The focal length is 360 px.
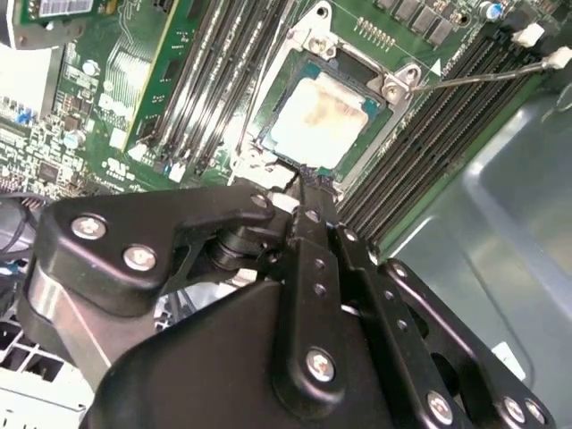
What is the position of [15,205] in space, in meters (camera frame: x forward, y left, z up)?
(0.233, 0.179, 0.005)

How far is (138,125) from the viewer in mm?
174

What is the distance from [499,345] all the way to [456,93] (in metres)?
0.13

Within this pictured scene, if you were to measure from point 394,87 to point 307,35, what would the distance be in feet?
0.17

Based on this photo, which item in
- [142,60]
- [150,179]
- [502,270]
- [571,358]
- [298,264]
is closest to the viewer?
[298,264]

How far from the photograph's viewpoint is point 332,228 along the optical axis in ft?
0.43

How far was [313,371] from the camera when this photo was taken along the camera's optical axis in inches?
2.37

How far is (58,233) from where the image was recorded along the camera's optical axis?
0.210 feet

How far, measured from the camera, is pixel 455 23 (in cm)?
17.1

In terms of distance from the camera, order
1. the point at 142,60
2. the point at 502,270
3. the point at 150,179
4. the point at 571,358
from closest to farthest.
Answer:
the point at 571,358 < the point at 502,270 < the point at 142,60 < the point at 150,179

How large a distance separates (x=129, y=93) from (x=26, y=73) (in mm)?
50

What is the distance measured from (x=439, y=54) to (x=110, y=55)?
0.17 meters

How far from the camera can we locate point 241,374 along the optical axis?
0.199 feet

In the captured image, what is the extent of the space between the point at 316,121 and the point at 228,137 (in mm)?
52

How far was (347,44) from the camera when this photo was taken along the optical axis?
17.5 cm

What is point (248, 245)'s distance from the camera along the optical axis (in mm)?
111

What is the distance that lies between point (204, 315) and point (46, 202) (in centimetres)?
22.2

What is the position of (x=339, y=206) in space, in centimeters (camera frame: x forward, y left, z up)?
(22.9, -3.5, 0.4)

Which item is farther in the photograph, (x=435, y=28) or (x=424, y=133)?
(x=424, y=133)

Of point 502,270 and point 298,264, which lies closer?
point 298,264

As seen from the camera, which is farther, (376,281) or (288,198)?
(288,198)

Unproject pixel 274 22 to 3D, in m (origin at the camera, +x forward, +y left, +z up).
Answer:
(0.172, 0.005, 0.093)

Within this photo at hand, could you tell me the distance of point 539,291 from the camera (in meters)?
0.14
